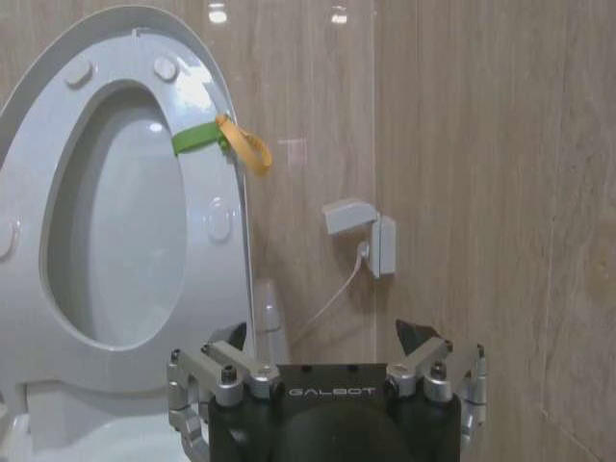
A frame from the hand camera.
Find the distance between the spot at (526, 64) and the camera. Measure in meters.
0.35 meters
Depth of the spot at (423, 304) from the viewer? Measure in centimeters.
63 centimeters
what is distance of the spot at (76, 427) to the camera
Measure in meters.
0.48 meters
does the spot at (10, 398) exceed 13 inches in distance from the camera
yes
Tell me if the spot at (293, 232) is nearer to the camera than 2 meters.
yes
